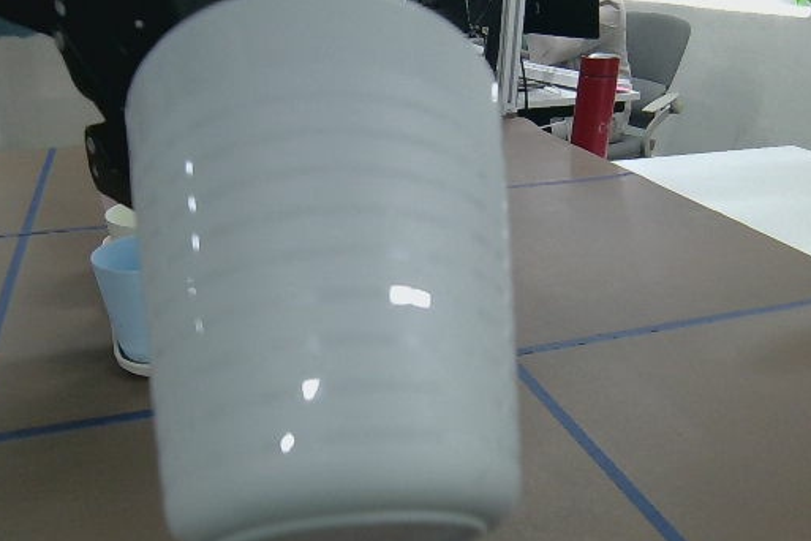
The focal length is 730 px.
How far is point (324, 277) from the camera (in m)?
0.109
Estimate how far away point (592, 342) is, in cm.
60.7
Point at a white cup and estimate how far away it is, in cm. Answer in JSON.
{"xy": [320, 196], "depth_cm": 11.1}
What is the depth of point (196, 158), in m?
0.118
